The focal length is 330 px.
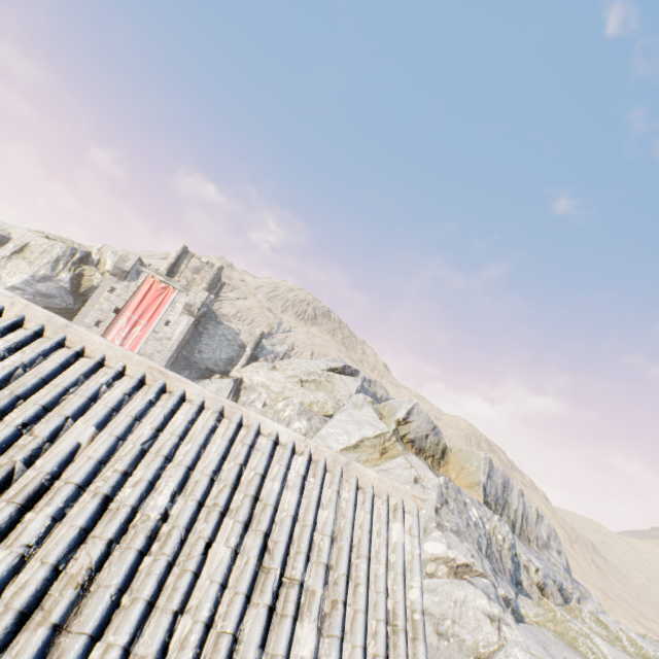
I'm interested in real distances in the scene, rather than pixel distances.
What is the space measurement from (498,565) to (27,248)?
46.5 metres

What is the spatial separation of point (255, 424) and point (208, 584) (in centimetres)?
126

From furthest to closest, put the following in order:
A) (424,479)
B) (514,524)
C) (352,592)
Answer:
(514,524)
(424,479)
(352,592)

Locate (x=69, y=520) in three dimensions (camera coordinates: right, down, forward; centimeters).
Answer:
(-165, 121, 209)

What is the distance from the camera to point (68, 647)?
1722 mm

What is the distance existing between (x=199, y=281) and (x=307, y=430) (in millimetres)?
23607

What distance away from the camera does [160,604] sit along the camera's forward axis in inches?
79.0

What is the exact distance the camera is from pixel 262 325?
75250mm

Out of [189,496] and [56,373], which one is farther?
[56,373]

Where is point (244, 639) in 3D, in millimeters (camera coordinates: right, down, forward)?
(-537, 1962, 2082)

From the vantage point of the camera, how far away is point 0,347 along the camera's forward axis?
2596 mm

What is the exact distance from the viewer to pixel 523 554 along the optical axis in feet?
61.2

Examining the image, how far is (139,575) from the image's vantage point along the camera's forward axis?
2059 mm

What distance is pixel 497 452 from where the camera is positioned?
7288 cm

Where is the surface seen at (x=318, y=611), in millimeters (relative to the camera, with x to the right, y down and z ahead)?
(-77, 2003, 2344)

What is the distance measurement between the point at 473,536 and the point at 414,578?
49.0 feet

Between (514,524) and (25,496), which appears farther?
(514,524)

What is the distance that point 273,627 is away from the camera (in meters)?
2.20

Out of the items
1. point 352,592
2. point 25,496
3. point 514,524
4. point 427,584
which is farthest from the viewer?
point 514,524

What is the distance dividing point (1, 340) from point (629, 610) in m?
65.4

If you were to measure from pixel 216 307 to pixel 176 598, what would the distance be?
76.9 metres

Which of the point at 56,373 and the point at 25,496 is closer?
the point at 25,496

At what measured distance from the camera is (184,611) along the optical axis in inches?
80.4
